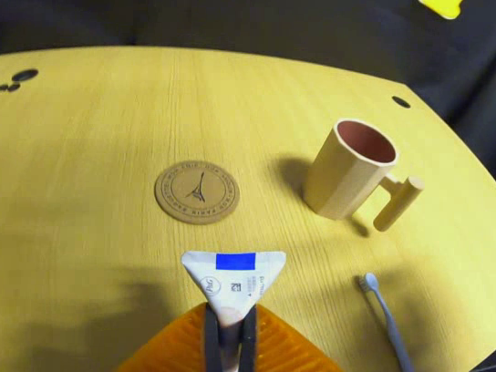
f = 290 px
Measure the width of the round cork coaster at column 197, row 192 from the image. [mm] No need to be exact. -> 92 mm
